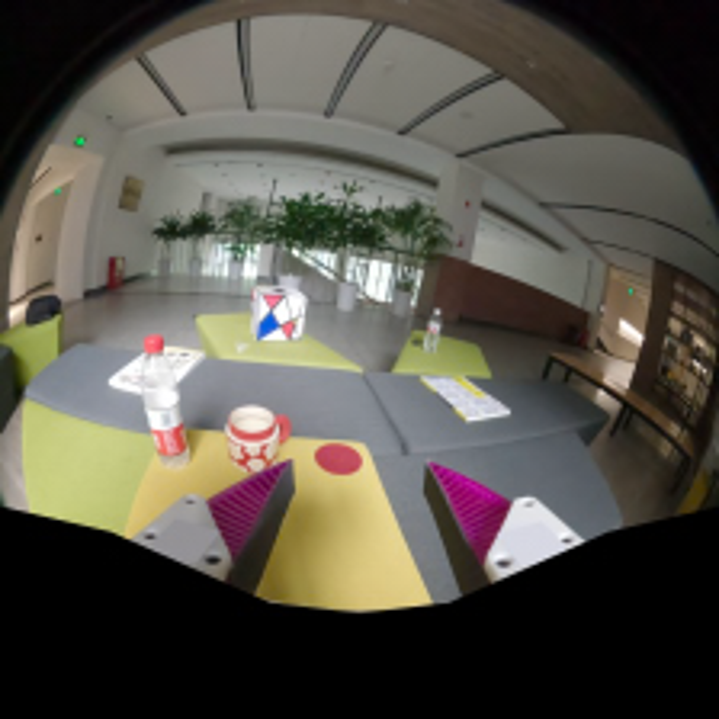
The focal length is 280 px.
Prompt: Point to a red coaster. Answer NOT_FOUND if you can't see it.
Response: x=338, y=460

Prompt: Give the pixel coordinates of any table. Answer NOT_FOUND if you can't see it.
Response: x=483, y=425

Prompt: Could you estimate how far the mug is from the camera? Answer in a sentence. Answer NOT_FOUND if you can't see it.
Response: The mug lies at roughly 0.39 m from the camera.

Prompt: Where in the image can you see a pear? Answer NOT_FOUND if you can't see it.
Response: NOT_FOUND

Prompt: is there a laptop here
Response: no

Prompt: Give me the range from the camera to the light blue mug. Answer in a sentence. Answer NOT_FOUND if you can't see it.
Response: NOT_FOUND

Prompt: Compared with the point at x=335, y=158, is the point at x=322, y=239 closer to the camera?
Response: yes

